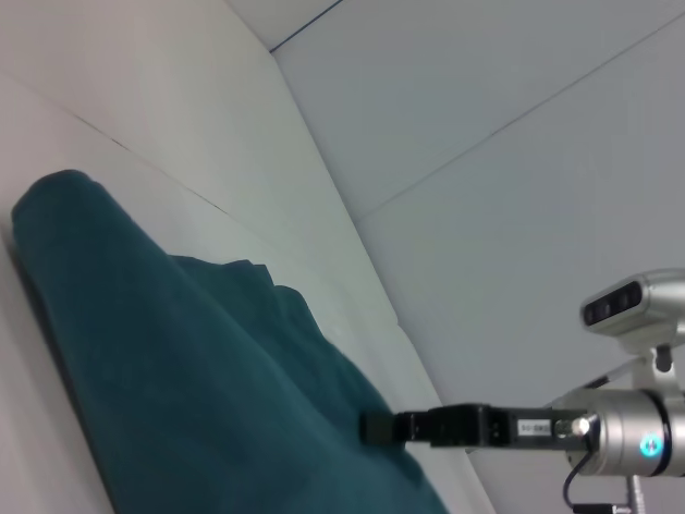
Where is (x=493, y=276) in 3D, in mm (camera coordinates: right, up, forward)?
(207, -26, 913)

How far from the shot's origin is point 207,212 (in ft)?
1.698

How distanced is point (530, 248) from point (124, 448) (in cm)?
72.9

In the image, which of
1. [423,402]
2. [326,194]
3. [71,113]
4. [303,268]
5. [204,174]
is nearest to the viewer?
[71,113]

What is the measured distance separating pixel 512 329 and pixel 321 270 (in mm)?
304

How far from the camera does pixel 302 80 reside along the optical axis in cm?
114.7

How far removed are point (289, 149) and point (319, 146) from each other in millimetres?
199

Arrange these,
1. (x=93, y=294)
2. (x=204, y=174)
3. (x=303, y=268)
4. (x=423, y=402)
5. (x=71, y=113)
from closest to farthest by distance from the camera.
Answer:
(x=93, y=294) < (x=71, y=113) < (x=204, y=174) < (x=303, y=268) < (x=423, y=402)

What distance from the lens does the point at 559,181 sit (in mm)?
913

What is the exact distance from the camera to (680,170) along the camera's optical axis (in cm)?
85.2

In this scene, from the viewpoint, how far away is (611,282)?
0.842m

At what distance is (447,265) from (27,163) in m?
0.686

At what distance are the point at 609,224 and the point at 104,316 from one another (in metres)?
0.742

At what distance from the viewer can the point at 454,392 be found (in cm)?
89.3

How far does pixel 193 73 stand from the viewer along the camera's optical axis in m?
0.689

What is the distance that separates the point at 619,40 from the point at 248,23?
1.866ft

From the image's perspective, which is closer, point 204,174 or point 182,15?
point 204,174

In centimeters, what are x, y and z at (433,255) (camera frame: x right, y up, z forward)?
(13.2, 0.2, 96.0)

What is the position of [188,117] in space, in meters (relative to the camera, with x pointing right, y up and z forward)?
(-0.139, 0.127, 0.602)

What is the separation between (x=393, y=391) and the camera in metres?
0.712

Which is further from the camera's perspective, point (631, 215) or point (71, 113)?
point (631, 215)

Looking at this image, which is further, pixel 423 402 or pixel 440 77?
pixel 440 77

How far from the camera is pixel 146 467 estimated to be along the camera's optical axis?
0.261m
